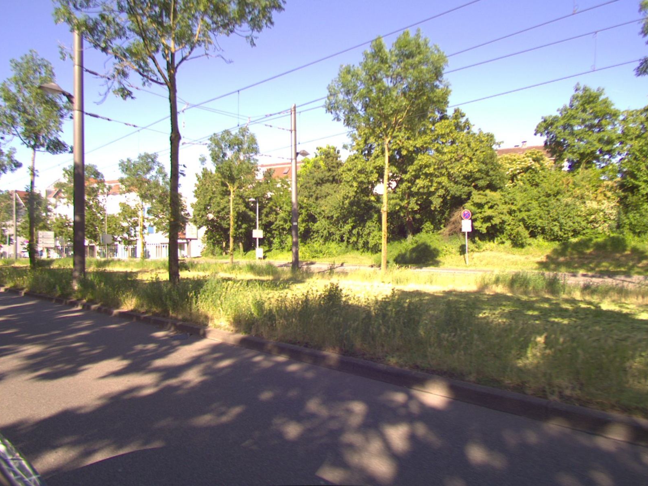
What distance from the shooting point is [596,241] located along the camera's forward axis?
2220 centimetres

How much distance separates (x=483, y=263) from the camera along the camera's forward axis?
24677 millimetres

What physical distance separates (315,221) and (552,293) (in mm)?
30971

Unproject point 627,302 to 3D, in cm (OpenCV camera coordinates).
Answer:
(706, 135, 950)

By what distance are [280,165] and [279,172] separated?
5639 millimetres

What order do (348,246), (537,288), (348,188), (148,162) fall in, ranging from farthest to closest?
(348,246), (348,188), (148,162), (537,288)

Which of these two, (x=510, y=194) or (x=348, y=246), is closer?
(x=510, y=194)

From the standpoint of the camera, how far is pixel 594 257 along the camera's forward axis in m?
21.3

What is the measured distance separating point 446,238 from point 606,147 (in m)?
11.7

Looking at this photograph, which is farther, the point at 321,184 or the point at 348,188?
the point at 321,184

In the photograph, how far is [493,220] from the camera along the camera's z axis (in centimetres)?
2568

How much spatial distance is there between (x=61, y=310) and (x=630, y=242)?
24.9 meters

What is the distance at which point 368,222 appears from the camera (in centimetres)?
3402

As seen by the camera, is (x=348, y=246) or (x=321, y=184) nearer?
(x=348, y=246)

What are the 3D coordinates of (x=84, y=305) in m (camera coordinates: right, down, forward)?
(-5.91, 1.49, 9.91)

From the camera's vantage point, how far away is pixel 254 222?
42.0 metres

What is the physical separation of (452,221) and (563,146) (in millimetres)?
11518

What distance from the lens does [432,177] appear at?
27.5 meters

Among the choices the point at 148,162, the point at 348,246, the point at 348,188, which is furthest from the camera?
the point at 348,246

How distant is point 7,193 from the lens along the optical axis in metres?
48.5

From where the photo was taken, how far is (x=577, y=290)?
1093 cm

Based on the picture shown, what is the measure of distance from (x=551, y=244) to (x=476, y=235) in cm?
447

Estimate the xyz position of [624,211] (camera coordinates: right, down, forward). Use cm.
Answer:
(1619, -167, 2196)
